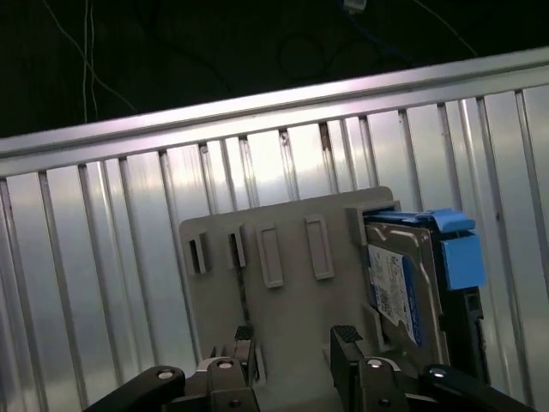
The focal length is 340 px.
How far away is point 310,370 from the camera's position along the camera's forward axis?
0.326 m

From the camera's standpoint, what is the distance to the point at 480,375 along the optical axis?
179 millimetres

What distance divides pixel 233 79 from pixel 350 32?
42.7 centimetres

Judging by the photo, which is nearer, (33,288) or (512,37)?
(33,288)

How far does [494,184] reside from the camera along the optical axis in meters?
0.338

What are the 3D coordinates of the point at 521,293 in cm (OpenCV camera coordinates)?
(24.9, 8.4, 33.6)

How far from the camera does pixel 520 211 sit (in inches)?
13.25

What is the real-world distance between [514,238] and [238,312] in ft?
0.927

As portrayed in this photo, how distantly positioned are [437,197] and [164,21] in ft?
3.763

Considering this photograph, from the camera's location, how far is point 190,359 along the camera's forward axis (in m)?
0.332

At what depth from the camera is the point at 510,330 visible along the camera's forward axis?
1.102 ft

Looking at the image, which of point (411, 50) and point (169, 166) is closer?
point (169, 166)

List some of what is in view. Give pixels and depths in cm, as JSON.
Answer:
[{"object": "grey holder tray", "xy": [292, 300], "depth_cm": 32.5}, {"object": "disk", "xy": [403, 293], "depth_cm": 22.8}]

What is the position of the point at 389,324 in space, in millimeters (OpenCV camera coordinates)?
(93, 91, 270)

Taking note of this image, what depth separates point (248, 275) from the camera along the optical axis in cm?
32.4

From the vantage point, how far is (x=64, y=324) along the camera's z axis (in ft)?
1.083

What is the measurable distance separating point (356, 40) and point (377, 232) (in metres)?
1.084
